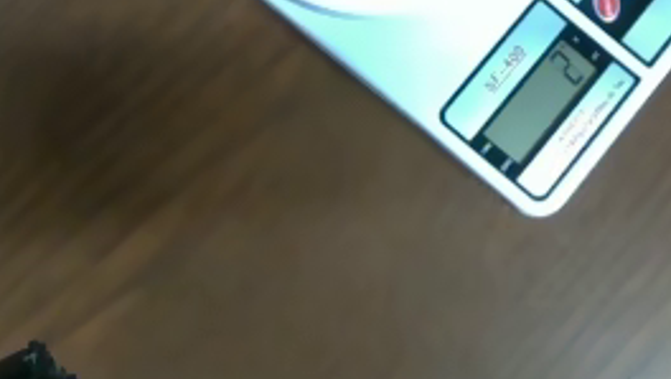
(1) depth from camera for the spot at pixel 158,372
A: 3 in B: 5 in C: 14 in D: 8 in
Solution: C
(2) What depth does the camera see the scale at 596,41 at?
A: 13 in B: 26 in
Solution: A
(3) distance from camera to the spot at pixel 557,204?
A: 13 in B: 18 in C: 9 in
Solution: A
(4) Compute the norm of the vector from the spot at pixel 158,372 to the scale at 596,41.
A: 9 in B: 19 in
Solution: A
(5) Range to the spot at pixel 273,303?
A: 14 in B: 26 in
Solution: A
